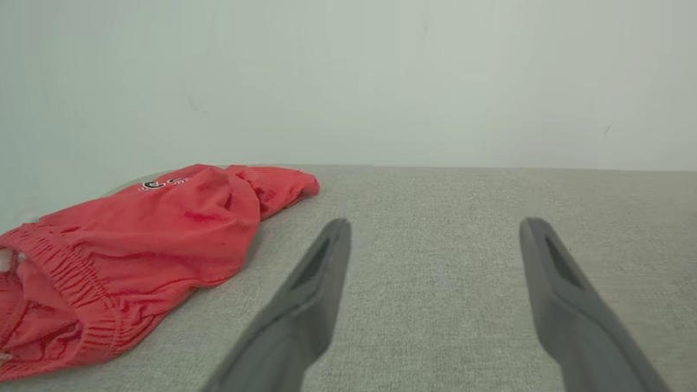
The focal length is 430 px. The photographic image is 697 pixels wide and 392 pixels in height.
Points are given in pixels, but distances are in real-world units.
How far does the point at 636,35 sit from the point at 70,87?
30.26 inches

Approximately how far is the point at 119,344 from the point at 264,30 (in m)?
0.44

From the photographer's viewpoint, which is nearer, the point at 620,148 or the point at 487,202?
the point at 487,202

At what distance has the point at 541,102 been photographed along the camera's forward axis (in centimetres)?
54.9

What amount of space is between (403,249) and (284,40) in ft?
1.26

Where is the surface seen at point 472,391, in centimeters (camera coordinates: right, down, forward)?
(6.1, 9.7, 19.5)

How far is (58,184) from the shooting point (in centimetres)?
72.4

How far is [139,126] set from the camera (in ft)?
2.17

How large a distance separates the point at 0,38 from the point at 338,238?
2.427ft

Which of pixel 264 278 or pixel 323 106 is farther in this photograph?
pixel 323 106

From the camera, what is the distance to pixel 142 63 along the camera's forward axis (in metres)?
0.62

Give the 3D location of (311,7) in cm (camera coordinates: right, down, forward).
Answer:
(-4.3, -23.6, 55.5)

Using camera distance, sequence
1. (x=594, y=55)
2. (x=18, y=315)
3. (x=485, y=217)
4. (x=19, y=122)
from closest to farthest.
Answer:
(x=18, y=315) → (x=485, y=217) → (x=594, y=55) → (x=19, y=122)

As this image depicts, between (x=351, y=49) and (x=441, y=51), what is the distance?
117 millimetres

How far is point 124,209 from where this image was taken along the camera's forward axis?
0.31 m

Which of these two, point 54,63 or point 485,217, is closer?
point 485,217

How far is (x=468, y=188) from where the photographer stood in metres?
0.39

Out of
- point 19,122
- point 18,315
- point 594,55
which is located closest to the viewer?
point 18,315

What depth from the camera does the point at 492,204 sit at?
34.9cm

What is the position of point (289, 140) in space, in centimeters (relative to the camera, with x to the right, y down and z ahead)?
(-8.0, -7.8, 63.3)

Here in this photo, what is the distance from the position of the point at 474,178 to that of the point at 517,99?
0.22m

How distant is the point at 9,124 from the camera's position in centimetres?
69.3

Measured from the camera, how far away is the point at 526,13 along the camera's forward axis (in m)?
0.51
